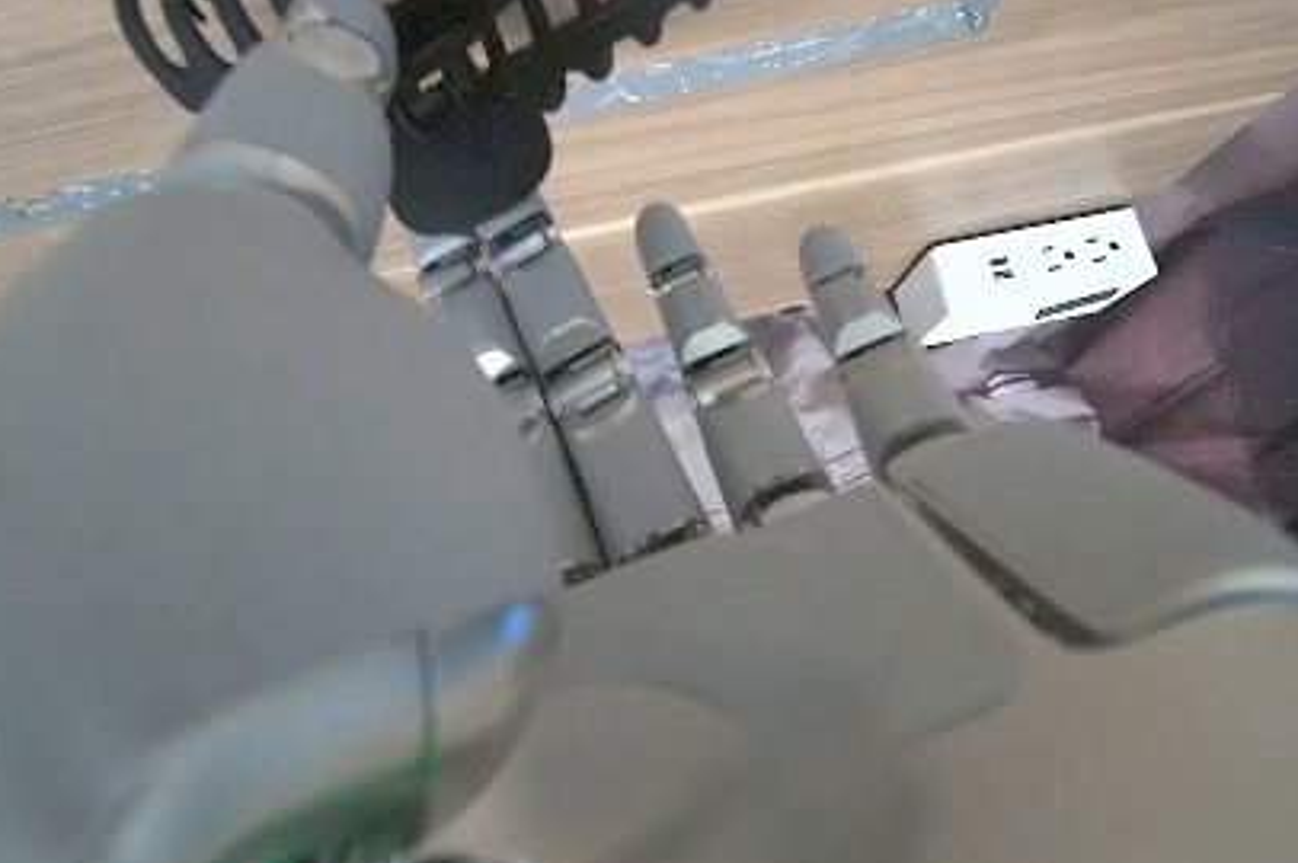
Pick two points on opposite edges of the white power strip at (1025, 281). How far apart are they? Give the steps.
Physical size ≈ 6.0 cm
Edge pixels: (1016, 232), (1034, 323)
Apparent size = √((1034 − 1016)² + (323 − 232)²) = 93 px
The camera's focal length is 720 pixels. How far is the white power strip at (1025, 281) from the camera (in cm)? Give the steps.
Distance = focal length × physical size / apparent size = 720 × 6.0 / 93 = 46.5 cm
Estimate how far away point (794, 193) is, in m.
0.366
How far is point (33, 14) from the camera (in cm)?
19.2
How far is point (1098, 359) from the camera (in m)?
0.536
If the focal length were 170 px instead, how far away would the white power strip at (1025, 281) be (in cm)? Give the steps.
Distance = focal length × physical size / apparent size = 170 × 6.0 / 93 = 11.0 cm
